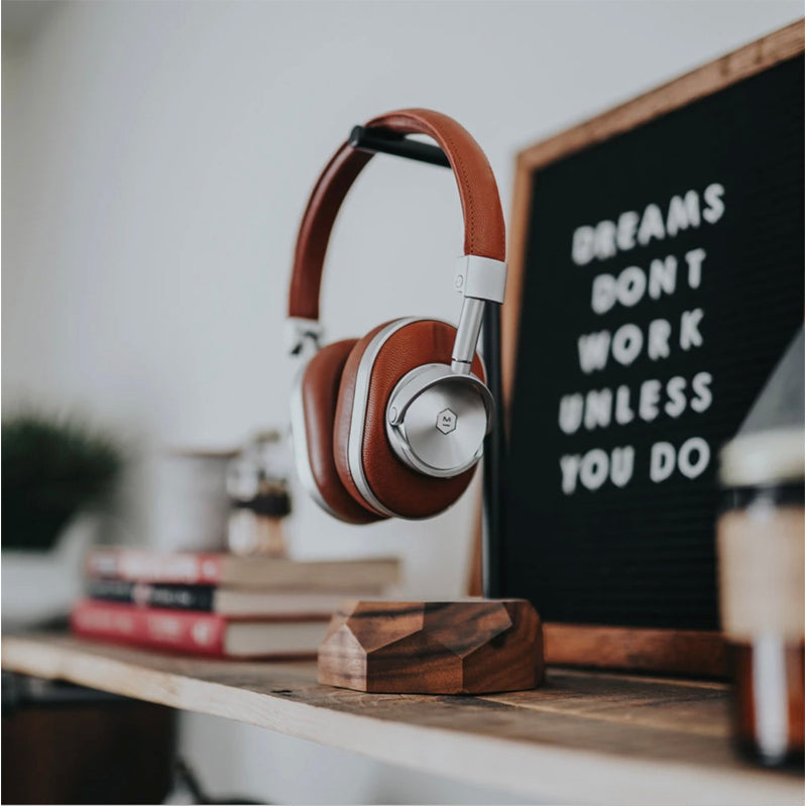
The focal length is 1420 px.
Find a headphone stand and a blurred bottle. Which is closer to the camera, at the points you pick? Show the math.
Headphone stand: pixel (440, 626), depth ≈ 66.6 cm
Blurred bottle: pixel (766, 589), depth ≈ 50.5 cm
Compare the depths: 50.5 < 66.6
Closer: blurred bottle
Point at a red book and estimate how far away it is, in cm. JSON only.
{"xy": [198, 631], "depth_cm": 89.0}
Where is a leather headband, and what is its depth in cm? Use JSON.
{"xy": [351, 167], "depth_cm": 75.8}
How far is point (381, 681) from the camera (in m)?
0.668
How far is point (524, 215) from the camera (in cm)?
90.3
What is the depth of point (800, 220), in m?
0.729
